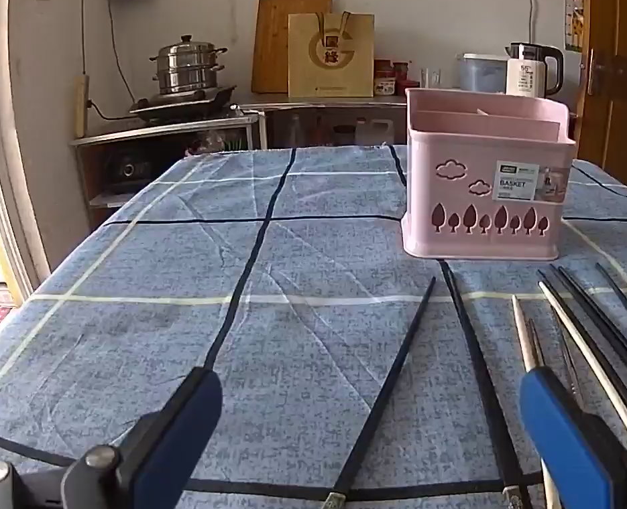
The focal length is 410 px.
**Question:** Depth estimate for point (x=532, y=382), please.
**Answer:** It's about 9.3 centimeters away.

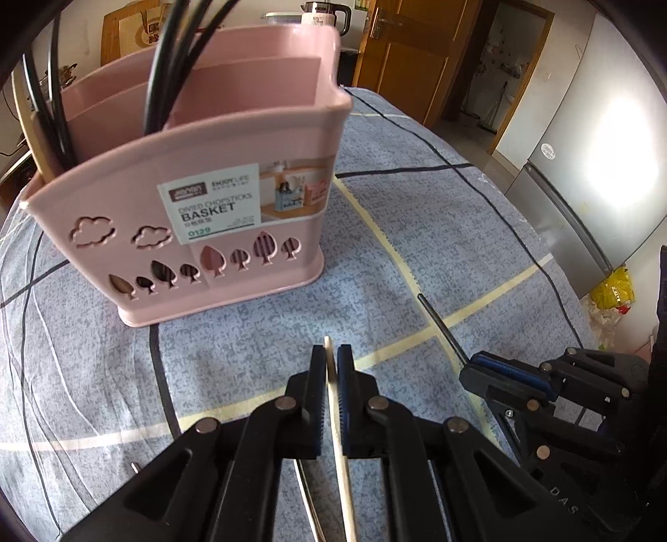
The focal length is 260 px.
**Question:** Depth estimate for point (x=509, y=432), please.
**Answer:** It's about 10.8 centimeters away.

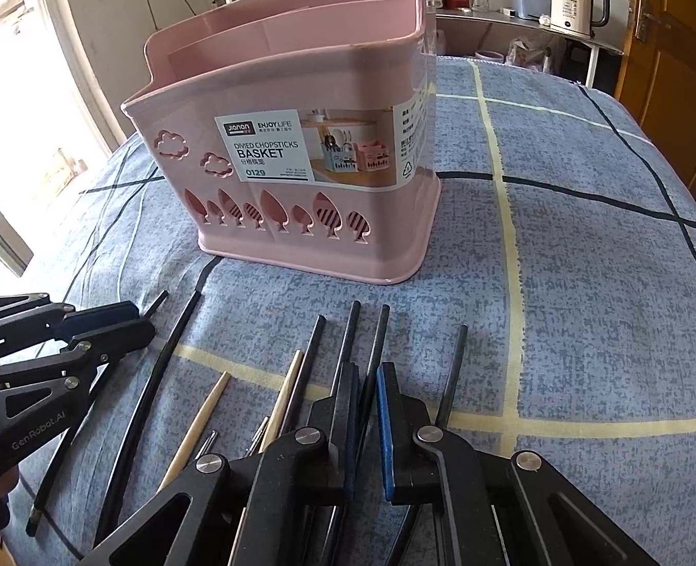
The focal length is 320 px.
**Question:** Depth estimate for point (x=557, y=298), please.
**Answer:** It's about 12.9 centimeters away.

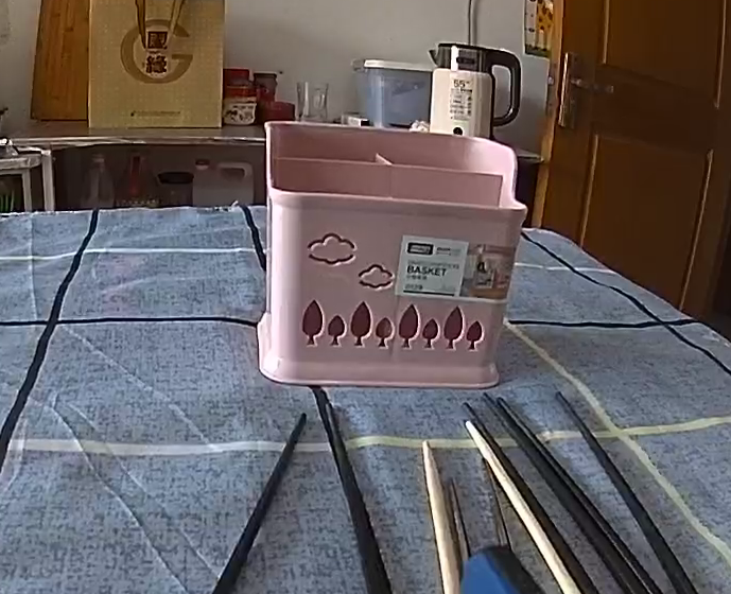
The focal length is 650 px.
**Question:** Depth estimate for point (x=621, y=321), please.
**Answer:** It's about 52.8 centimeters away.

